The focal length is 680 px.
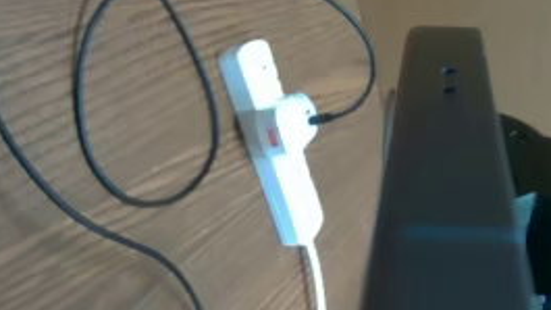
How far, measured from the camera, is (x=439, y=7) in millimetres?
895

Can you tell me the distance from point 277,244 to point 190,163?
0.483 ft

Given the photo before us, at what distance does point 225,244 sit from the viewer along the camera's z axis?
0.612 metres

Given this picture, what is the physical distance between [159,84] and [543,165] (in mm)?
384

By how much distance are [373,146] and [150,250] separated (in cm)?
45.9

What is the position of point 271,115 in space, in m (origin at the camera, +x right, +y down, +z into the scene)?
(-0.001, -0.036, 0.629)

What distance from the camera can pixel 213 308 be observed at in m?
0.587

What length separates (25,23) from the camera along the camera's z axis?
18.31 inches

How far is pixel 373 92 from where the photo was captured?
94.1 centimetres

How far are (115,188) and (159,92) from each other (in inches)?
3.74

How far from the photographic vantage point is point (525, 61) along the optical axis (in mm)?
863

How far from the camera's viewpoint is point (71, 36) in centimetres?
49.7

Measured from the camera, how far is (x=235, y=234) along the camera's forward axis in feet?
2.067

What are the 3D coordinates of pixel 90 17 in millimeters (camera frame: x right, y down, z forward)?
(-128, -97, 514)

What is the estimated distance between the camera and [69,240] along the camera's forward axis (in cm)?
47.1

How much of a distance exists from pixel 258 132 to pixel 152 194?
135 mm

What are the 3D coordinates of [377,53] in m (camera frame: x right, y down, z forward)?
(0.147, -0.145, 0.961)

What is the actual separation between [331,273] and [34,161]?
406mm
